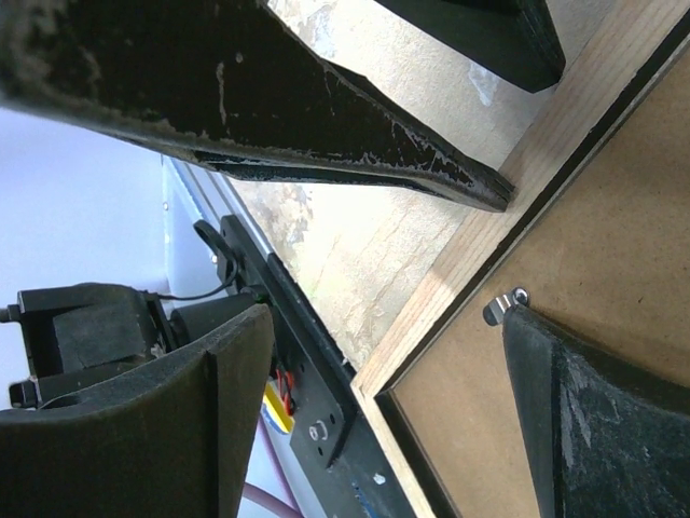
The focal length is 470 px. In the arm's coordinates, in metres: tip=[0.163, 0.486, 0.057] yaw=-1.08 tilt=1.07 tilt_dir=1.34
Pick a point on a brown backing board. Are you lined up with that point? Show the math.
Brown backing board: at (678, 258)
Going straight down, the gripper lands at: (456, 296)
Error right in the picture ≈ 0.068 m
Error up in the picture ≈ 0.027 m
Picture right, in the arm's axes = (cos(yaw), sin(yaw)) = (cos(-1.08), sin(-1.08)) = (0.471, -0.882)
Picture up, in the arm's axes = (-sin(yaw), cos(yaw)) = (0.882, 0.471)
Move = error right × picture right + error up × picture up = 0.068 × (0.471, -0.882) + 0.027 × (0.882, 0.471) = (0.056, -0.047) m
New position = tip + move = (0.163, 0.486) + (0.056, -0.047) = (0.219, 0.439) m
Length of the move = √(0.056² + (-0.047)²) = 0.073 m
Lined up (within 0.02 m)? 0.073 ≥ 0.02, so no
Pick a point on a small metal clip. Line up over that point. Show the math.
Small metal clip: at (516, 297)
Going straight down, the gripper lands at: (456, 296)
Error right in the picture ≈ 0.022 m
Error up in the picture ≈ 0.004 m
Picture right, in the arm's axes = (cos(yaw), sin(yaw)) = (cos(-1.08), sin(-1.08)) = (0.471, -0.882)
Picture up, in the arm's axes = (-sin(yaw), cos(yaw)) = (0.882, 0.471)
Move = error right × picture right + error up × picture up = 0.022 × (0.471, -0.882) + 0.004 × (0.882, 0.471) = (0.014, -0.018) m
New position = tip + move = (0.163, 0.486) + (0.014, -0.018) = (0.177, 0.468) m
Length of the move = √(0.014² + (-0.018)²) = 0.023 m
Lined up before moving (within 0.02 m)? 0.023 ≥ 0.02, so no
